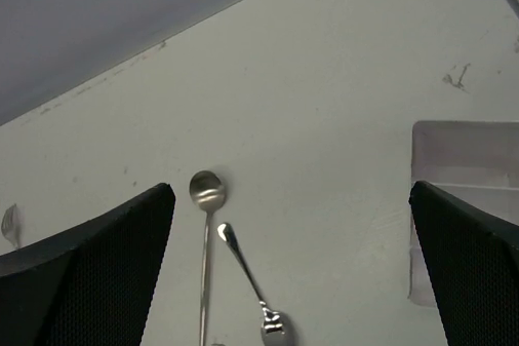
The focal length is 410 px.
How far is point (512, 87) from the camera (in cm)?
44.1
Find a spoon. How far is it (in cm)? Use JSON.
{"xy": [278, 334], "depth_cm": 42.3}
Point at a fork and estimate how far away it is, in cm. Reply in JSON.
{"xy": [11, 218], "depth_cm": 60.1}
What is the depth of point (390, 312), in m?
0.406
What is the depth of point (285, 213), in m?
0.474
